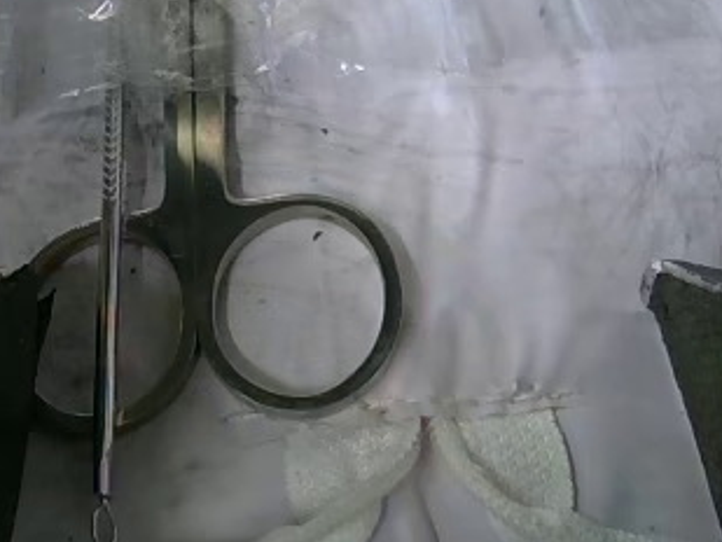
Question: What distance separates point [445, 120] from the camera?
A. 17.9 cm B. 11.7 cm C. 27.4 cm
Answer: B

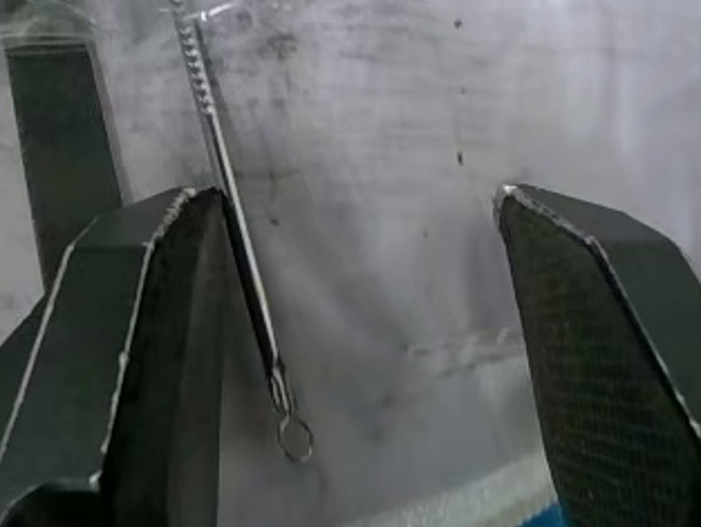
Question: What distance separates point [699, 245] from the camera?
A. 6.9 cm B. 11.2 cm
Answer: B

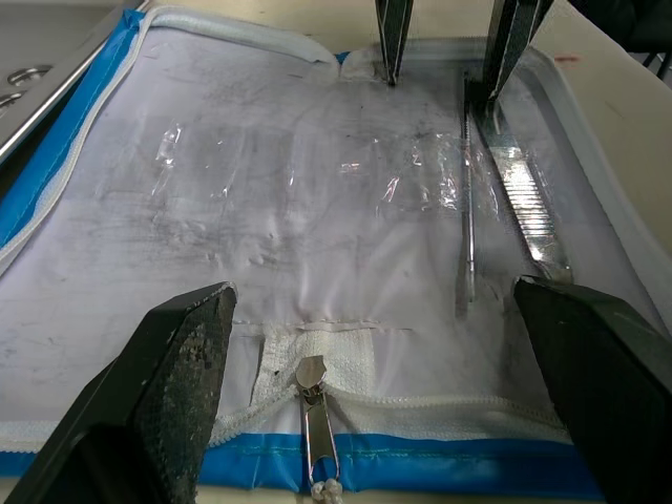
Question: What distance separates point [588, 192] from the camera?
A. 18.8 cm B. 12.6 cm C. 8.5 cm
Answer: B

